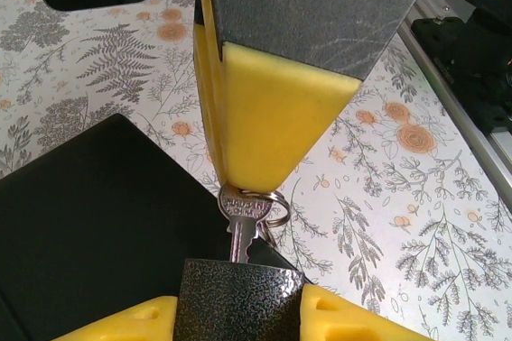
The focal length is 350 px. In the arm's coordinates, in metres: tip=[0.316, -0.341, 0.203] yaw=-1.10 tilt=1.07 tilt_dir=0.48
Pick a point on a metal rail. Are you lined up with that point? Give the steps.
Metal rail: pixel (452, 101)
Going straight down, the gripper lands at: (232, 310)
Offset right in the picture: about 0.256 m
Offset up in the picture: about 0.283 m
Picture right, in the arm's axes = (cos(yaw), sin(yaw)) = (cos(-1.10), sin(-1.10)) = (0.454, -0.891)
Picture up, in the arm's axes = (-sin(yaw), cos(yaw)) = (0.891, 0.454)
Move = offset right * picture right + offset up * picture up = 0.256 * (0.454, -0.891) + 0.283 * (0.891, 0.454) = (0.368, -0.100) m
Target = tip + move = (0.316, -0.341) + (0.368, -0.100) = (0.684, -0.441) m
Distance to move = sqrt(0.368^2 + (-0.100)^2) = 0.381 m
Lined up (within 0.02 m)? 0.381 >= 0.02, so no
